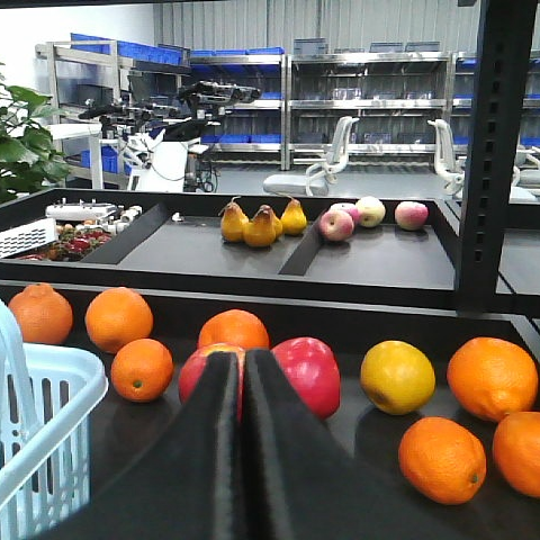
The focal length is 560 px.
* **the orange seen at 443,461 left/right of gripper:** Right.
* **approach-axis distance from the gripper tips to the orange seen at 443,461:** 28 cm.
